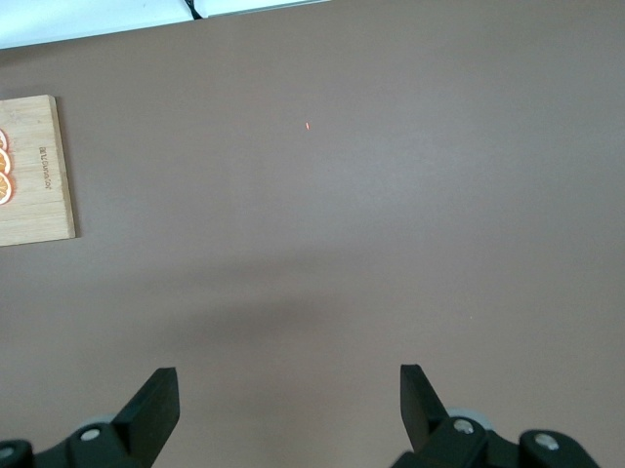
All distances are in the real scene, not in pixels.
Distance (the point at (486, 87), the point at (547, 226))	242 mm
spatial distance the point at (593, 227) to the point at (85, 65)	865 mm
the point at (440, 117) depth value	597 mm
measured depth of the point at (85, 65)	618 mm
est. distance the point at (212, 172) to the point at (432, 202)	360 mm
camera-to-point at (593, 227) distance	597 mm
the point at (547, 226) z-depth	600 mm
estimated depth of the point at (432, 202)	606 mm
